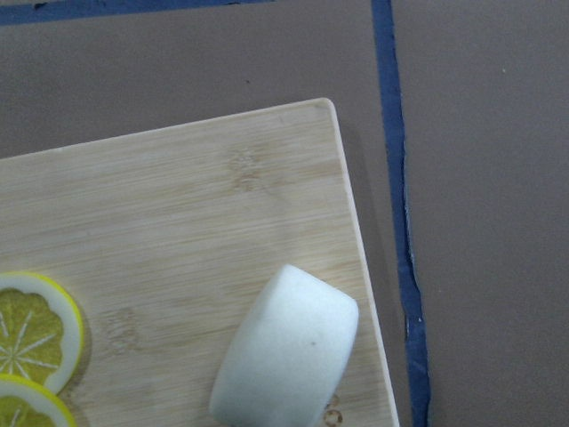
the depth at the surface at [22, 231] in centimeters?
17.9
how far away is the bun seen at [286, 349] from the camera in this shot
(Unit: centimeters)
13.4
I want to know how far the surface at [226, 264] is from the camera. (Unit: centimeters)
17.5
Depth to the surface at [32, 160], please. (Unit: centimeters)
18.1
